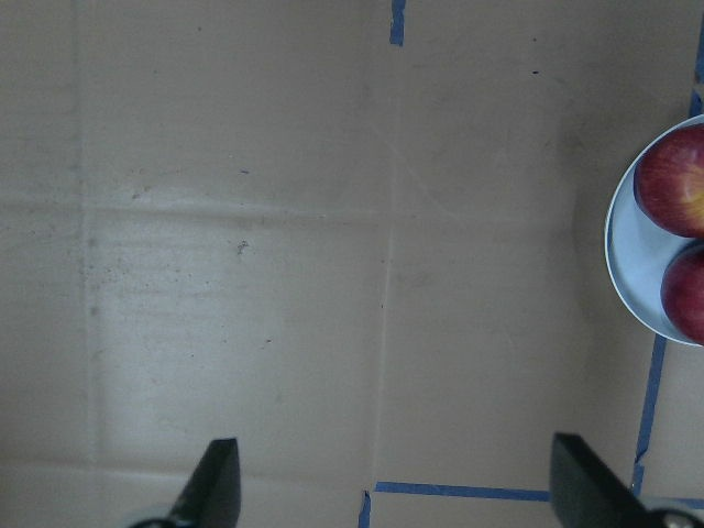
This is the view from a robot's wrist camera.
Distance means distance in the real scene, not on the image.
The straight-line distance between the spot at (274, 415) and the spot at (595, 105) is 36.0 centimeters.
The range from the camera to the spot at (595, 105) is 39.2 centimeters.
The picture puts the spot at (304, 320) at a depth of 42.4 centimeters.
The spot at (274, 415) lies at roughly 43.7 centimeters from the camera.
Looking through the camera, the spot at (393, 455) is about 44.1 centimeters away.
The spot at (640, 283) sits 40.5 centimeters from the camera.
From the look of it, the spot at (367, 457) is 44.1 centimeters from the camera.
In camera coordinates, the spot at (337, 374) has a depth of 43.0 centimeters.
